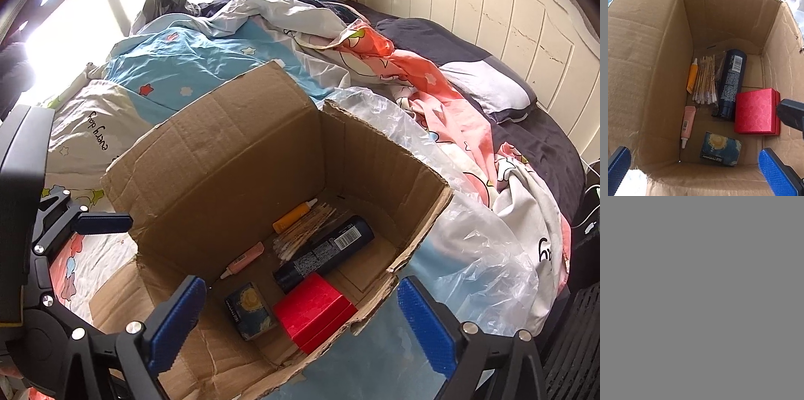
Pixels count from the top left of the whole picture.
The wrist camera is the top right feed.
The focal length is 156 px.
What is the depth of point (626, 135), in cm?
12.4
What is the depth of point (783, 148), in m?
0.195
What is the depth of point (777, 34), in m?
0.217
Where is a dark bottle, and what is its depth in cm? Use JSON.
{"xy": [731, 83], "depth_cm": 26.8}
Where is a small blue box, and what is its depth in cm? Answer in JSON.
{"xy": [721, 152], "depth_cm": 24.4}
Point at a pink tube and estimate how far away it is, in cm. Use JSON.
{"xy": [688, 126], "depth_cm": 27.1}
